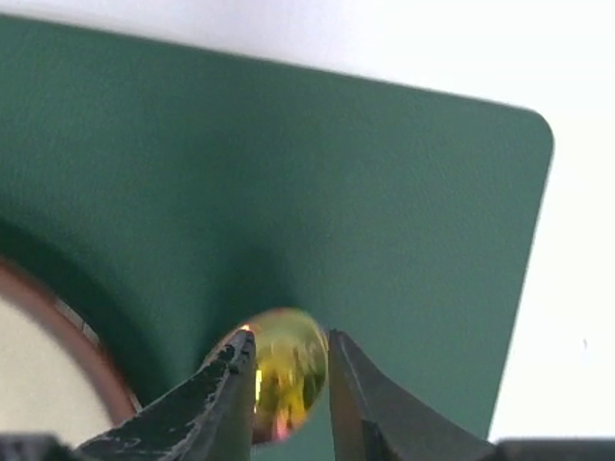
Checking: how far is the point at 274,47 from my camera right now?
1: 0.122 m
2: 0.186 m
2
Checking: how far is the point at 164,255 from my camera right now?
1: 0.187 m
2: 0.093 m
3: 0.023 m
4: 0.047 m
1
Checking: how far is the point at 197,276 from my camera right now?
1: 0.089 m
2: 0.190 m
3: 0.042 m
2
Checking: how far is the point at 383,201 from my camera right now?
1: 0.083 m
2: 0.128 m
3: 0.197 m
3
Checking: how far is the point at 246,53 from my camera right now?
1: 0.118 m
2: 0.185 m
2
